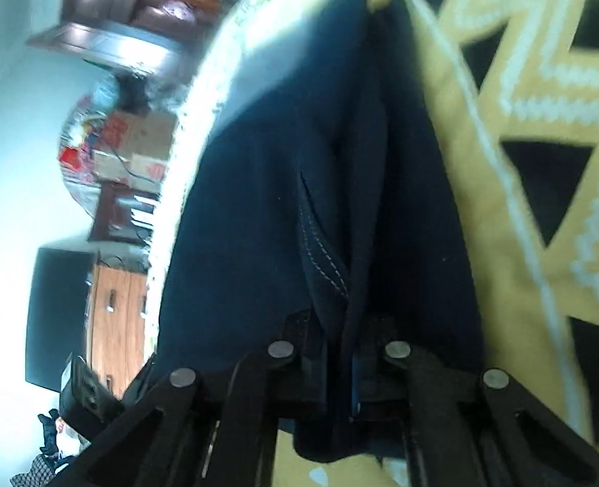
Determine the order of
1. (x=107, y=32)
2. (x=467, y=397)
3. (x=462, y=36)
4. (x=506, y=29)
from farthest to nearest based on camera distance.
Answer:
(x=107, y=32) → (x=462, y=36) → (x=506, y=29) → (x=467, y=397)

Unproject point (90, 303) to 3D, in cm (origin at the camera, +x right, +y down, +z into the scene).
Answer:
(-106.7, 32.4, 133.6)

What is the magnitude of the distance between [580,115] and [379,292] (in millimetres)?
96

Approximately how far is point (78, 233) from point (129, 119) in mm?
840

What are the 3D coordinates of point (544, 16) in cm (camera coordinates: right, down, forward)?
(9.3, -8.7, 7.0)

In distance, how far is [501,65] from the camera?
0.091 meters

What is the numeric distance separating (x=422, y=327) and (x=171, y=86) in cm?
252.9

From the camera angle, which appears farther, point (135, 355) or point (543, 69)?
point (135, 355)

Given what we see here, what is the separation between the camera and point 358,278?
0.097m

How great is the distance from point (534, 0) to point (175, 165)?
1048 mm

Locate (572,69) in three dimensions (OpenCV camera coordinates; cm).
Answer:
(9.0, -5.6, 6.3)

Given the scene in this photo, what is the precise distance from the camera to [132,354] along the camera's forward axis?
134.8cm

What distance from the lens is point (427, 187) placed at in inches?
4.47

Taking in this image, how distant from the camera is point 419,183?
0.116 metres

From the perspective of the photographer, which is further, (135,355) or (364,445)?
(135,355)

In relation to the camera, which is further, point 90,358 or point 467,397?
point 90,358

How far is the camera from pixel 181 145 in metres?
0.964

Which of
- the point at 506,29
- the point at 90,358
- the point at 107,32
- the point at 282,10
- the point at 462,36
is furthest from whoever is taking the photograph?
the point at 107,32

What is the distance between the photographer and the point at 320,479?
13.9 cm

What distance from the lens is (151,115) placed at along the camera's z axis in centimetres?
188.8

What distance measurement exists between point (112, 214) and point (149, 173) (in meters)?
0.408

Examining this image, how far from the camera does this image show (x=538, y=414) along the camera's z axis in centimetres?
4.9

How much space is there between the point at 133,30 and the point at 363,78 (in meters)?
3.189
